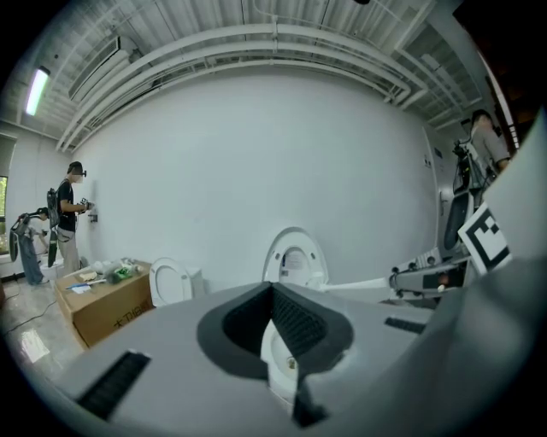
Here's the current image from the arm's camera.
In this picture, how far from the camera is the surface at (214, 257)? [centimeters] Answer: In camera coordinates, the surface at (214, 257) has a depth of 89 centimeters.
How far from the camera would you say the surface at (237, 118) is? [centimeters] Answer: Measured from the camera, the surface at (237, 118) is 89 centimeters away.
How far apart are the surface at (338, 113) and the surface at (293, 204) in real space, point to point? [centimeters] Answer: A straight line from the surface at (338, 113) to the surface at (293, 204) would be 101 centimeters long.
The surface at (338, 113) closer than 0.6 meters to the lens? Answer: no
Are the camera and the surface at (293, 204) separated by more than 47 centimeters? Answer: yes
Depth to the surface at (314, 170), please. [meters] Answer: From where the picture was taken, the surface at (314, 170) is about 0.92 meters away.
